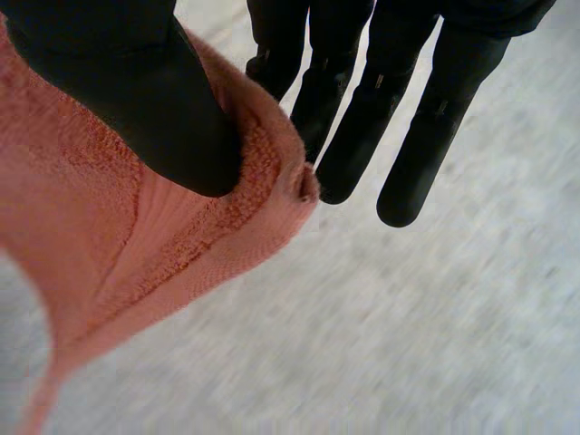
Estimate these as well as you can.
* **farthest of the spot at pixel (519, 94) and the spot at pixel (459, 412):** The spot at pixel (519, 94)
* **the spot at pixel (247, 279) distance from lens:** 52 cm
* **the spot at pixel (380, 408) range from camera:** 50 cm
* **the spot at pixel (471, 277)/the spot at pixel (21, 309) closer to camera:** The spot at pixel (21, 309)
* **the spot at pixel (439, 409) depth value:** 51 cm
